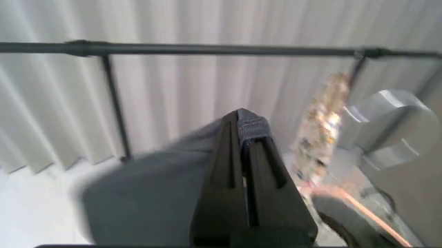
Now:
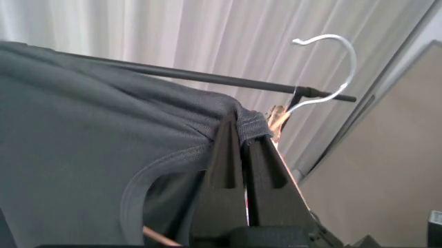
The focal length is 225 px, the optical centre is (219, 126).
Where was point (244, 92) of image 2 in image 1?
[295, 65]
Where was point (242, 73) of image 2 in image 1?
[291, 44]
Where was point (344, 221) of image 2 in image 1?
[424, 199]
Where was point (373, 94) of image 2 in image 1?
out of view
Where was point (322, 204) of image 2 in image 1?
[393, 181]
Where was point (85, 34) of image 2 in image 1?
[133, 28]
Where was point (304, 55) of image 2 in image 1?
[364, 12]
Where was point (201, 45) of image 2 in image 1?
[244, 20]
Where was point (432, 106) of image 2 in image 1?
out of view
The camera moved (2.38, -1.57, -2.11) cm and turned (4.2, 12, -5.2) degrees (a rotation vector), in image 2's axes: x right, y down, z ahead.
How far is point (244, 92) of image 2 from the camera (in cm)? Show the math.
In image 1: (295, 65)
Lens distortion: small
With the camera's turn undone = (295, 65) rotated by (-4.2, -12, 5.2) degrees = (249, 89)
Disparity in x = 249 − 244 = 5 px, too small to triangulate
Depth by eye ≈ 132.5 cm
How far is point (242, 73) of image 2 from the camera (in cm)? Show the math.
In image 1: (291, 44)
Lens distortion: small
With the camera's turn undone = (291, 44) rotated by (-4.2, -12, 5.2) degrees = (247, 70)
Disparity in x = 247 − 242 = 5 px, too small to triangulate
Depth by eye ≈ 124.2 cm
